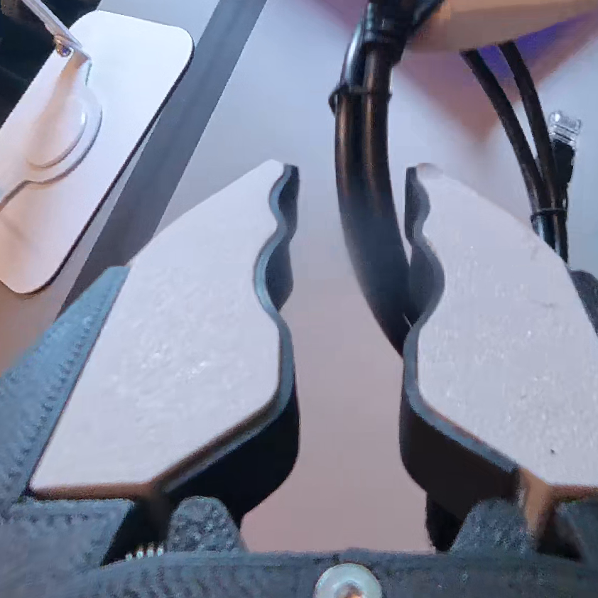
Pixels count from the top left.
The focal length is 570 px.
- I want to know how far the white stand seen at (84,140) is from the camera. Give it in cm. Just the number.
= 43.6
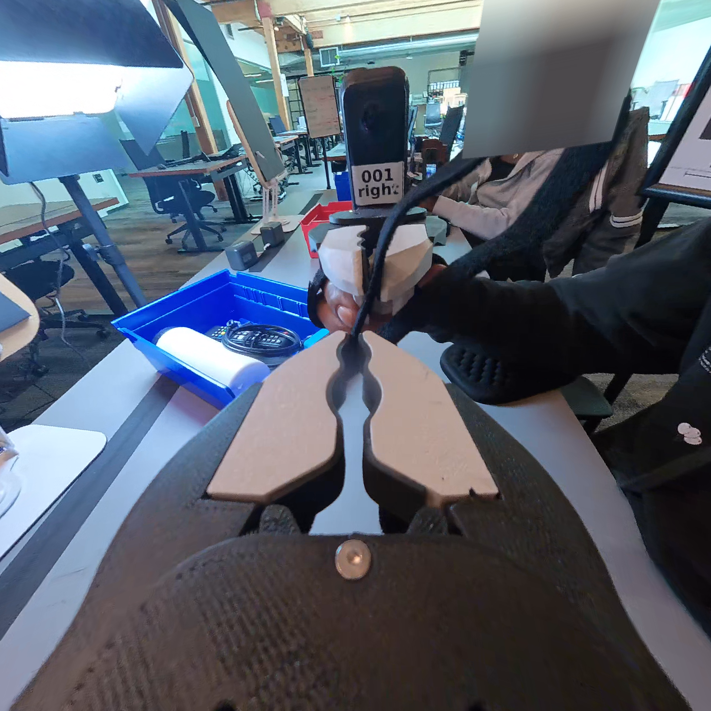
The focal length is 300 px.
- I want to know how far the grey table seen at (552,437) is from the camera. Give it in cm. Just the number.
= 35.3
